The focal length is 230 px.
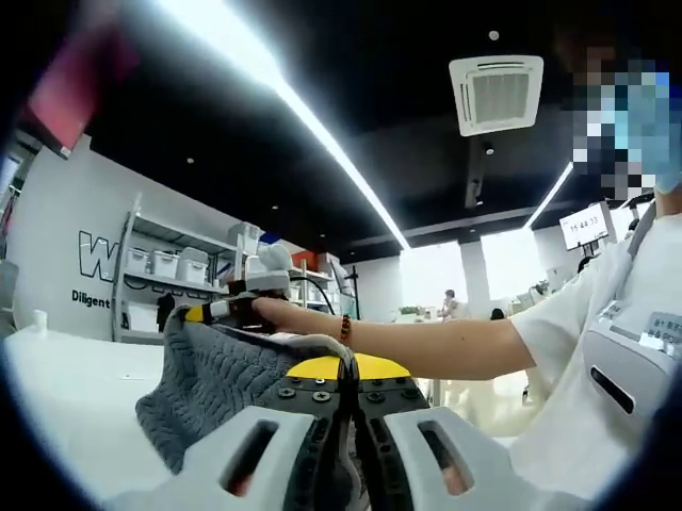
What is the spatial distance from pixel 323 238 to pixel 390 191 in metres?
1.973

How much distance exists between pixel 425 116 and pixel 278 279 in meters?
2.588

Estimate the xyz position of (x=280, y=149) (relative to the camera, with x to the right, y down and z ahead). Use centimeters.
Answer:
(-75.8, -124.7, 238.3)

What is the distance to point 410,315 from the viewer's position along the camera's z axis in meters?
3.580

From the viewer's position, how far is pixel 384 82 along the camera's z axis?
167.2 centimetres

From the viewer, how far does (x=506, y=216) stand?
14.462ft

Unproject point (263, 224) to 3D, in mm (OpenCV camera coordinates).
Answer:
(-1487, -567, 3920)

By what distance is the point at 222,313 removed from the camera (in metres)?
0.272

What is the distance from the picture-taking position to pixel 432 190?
11.796 feet

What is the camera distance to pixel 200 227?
2769mm

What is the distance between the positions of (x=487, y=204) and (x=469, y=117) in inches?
122.20

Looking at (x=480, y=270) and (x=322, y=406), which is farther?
(x=480, y=270)

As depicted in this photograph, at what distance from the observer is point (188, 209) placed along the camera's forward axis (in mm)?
2595

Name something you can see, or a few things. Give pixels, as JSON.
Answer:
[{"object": "grey towel", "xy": [218, 378]}]

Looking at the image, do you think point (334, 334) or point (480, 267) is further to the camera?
point (480, 267)

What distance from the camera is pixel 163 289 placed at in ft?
6.835

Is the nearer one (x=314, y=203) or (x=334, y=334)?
(x=334, y=334)

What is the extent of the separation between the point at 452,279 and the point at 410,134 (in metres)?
4.003
